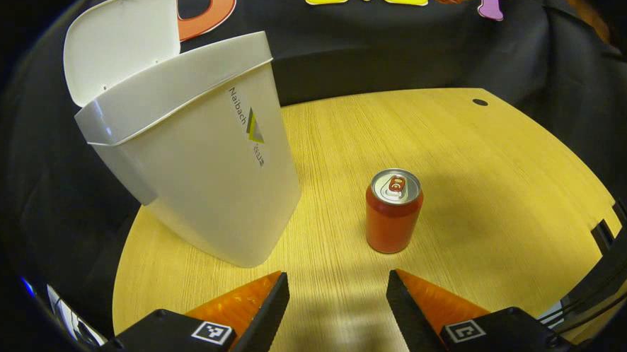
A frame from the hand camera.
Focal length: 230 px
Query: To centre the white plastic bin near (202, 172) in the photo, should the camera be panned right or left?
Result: left
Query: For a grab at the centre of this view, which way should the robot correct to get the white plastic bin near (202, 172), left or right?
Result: left
